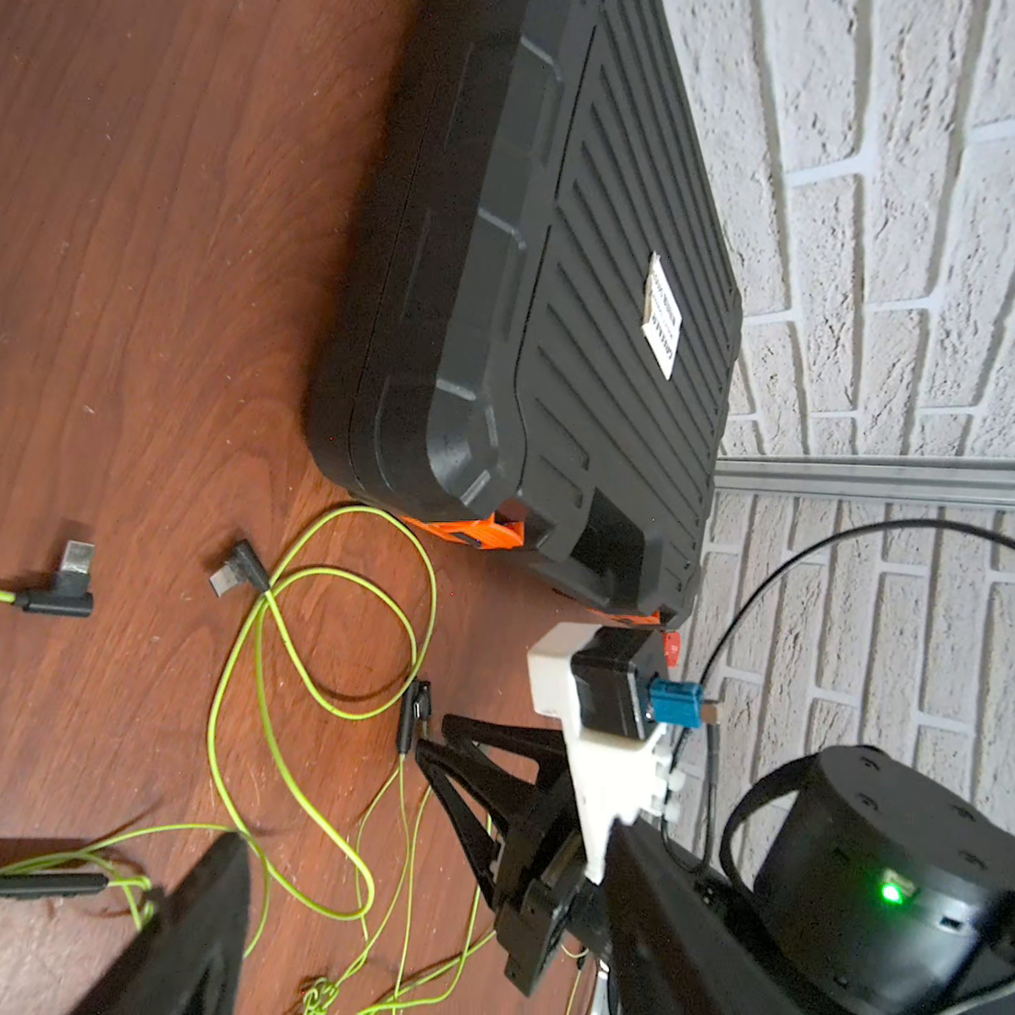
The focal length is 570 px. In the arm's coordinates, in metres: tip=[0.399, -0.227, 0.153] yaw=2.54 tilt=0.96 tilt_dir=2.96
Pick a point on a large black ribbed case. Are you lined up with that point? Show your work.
Large black ribbed case: at (491, 399)
Going straight down, the gripper lands at: (87, 659)
Offset right in the image ≈ 0.103 m
Offset up in the image ≈ 0.076 m
Image right, in the arm's axes = (cos(yaw), sin(yaw)) = (cos(2.54), sin(2.54)) = (-0.824, 0.566)
Image up, in the arm's axes = (-sin(yaw), cos(yaw)) = (-0.566, -0.824)
Move = offset right * image right + offset up * image up = 0.103 * (-0.824, 0.566) + 0.076 * (-0.566, -0.824) = (-0.128, -0.004) m
Goal = tip + move = (0.399, -0.227) + (-0.128, -0.004) = (0.271, -0.231) m
Distance to move = sqrt((-0.128)^2 + (-0.004)^2) = 0.128 m
Lined up (within 0.02 m)? 0.128 >= 0.02, so no
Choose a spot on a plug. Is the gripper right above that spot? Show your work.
Plug: at (63, 600)
Going straight down, the gripper lands at: (87, 659)
Offset right in the image ≈ -0.008 m
Offset up in the image ≈ 0.020 m
Image right, in the arm's axes = (cos(yaw), sin(yaw)) = (cos(2.54), sin(2.54)) = (-0.824, 0.566)
Image up, in the arm's axes = (-sin(yaw), cos(yaw)) = (-0.566, -0.824)
Move = offset right * image right + offset up * image up = -0.008 * (-0.824, 0.566) + 0.020 * (-0.566, -0.824) = (-0.005, -0.021) m
Goal = tip + move = (0.399, -0.227) + (-0.005, -0.021) = (0.394, -0.248) m
Distance to move = sqrt((-0.005)^2 + (-0.021)^2) = 0.022 m
Lined up (within 0.02 m)? 0.022 >= 0.02, so no
